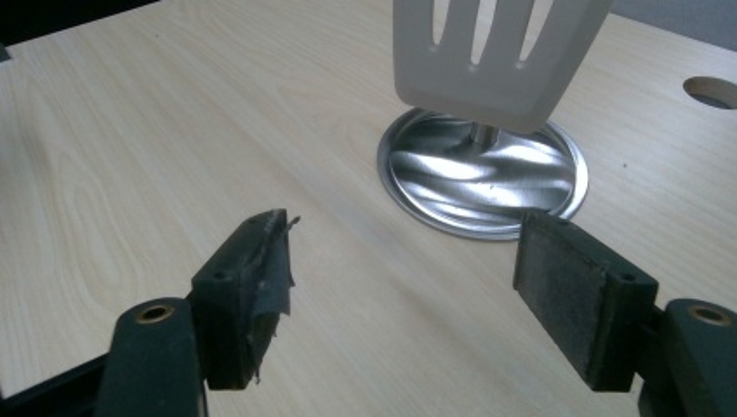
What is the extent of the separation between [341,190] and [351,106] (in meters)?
0.10

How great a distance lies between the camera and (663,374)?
63 mm

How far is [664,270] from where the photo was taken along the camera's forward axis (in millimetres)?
215

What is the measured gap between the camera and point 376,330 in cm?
19.9

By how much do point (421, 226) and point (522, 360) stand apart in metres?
0.09

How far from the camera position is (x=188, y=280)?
0.729 ft

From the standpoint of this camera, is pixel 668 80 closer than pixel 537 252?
No

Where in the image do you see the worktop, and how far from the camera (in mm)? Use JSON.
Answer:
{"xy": [131, 157], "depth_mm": 293}

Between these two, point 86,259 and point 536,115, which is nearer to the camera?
point 536,115

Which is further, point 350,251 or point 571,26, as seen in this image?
point 350,251

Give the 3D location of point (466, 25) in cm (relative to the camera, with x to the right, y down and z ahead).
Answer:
(4.7, -8.7, 17.8)

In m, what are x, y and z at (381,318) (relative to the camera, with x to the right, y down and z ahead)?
(0.007, 0.059, 0.203)

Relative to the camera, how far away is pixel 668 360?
61mm

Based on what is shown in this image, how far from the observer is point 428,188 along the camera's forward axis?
254 mm

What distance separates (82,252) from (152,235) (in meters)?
0.04

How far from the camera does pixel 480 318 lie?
20.1 centimetres

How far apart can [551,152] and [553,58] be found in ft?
0.38

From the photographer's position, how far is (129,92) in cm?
35.0
